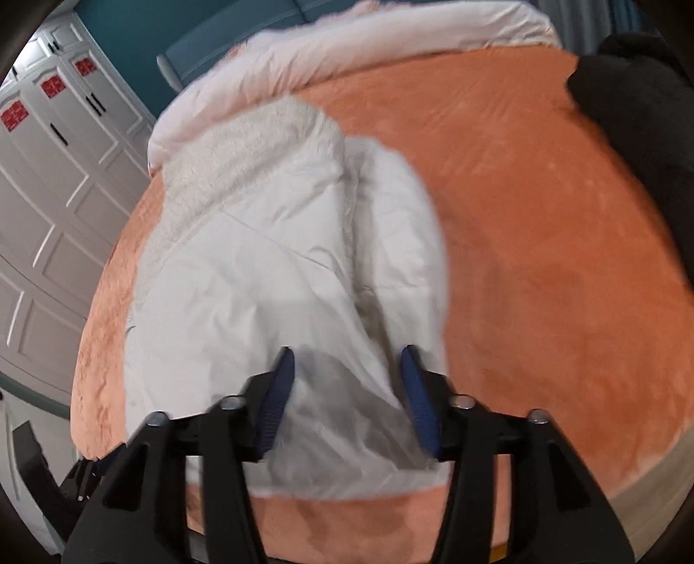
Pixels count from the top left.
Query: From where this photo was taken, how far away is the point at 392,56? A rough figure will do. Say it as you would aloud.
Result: five hundred eighty-three millimetres
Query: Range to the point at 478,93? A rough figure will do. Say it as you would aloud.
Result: three hundred seventy-one millimetres
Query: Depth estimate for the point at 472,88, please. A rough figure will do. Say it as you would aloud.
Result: three hundred eighty-eight millimetres
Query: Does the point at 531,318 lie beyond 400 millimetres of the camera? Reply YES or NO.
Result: NO
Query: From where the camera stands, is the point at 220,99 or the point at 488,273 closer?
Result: the point at 488,273
